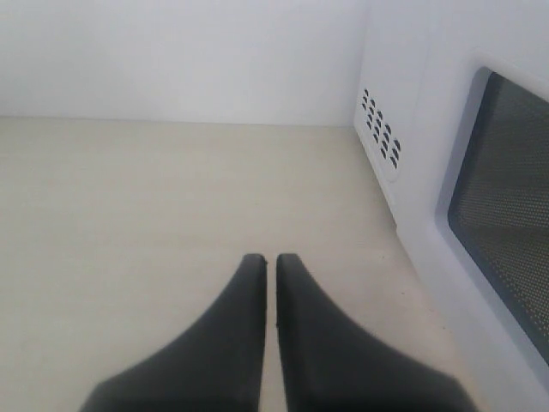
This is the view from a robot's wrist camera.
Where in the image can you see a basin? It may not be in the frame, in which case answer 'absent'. absent
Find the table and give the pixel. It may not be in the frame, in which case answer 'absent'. (129, 190)
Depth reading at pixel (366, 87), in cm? approx. 54 centimeters
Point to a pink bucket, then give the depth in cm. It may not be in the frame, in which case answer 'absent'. absent
